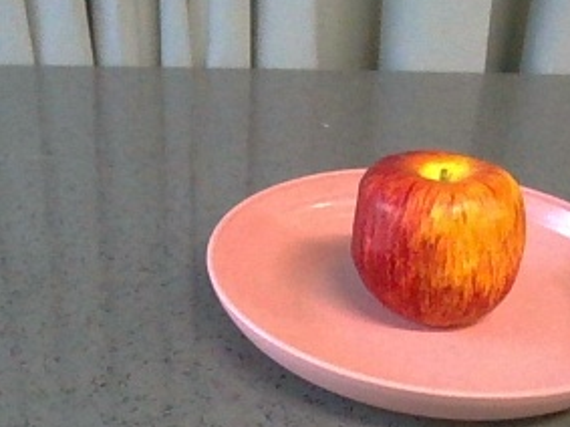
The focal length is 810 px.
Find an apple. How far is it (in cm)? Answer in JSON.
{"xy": [440, 224], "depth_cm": 29.1}
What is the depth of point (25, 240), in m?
0.411
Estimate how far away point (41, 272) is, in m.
0.382
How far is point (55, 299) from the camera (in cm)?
35.9
